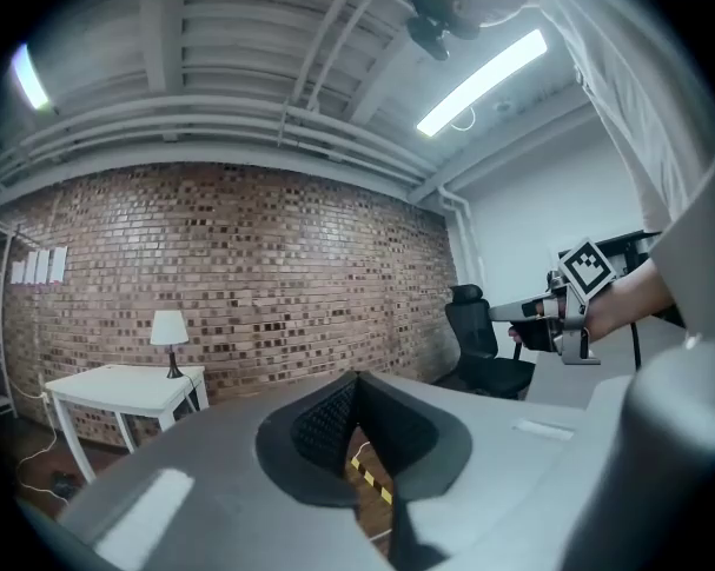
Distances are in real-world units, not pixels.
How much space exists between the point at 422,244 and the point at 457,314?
110.5cm

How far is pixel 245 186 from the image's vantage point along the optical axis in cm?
122.8

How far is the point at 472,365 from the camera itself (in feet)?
3.810

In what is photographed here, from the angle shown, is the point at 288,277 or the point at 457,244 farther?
the point at 457,244

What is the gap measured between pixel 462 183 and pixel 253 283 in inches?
96.94

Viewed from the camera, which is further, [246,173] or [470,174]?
[470,174]

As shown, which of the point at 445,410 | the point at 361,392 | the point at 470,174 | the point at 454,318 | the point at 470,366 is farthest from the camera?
the point at 470,174

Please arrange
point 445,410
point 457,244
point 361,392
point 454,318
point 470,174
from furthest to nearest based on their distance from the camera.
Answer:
point 457,244 > point 470,174 > point 454,318 > point 361,392 > point 445,410

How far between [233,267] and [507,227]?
2890 mm

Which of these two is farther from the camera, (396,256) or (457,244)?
(457,244)

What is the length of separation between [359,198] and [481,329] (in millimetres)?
1774

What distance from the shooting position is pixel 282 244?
1323 millimetres

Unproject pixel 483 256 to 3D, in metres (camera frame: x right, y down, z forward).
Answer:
(1.664, -0.386, 2.050)

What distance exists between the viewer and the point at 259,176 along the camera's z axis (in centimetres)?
130.0

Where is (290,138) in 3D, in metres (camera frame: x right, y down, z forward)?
(-0.604, -1.337, 1.272)

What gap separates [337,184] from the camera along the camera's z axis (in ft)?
5.577

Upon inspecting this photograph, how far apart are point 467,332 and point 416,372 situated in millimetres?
754

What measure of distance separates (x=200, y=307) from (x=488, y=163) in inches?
117.15

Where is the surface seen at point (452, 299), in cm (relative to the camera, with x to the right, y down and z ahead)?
(84.8, 12.7, 147.1)

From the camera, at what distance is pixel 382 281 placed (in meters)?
1.755

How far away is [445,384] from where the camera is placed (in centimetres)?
191.7

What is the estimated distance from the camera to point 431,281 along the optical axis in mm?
2155

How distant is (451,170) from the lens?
5.569 ft
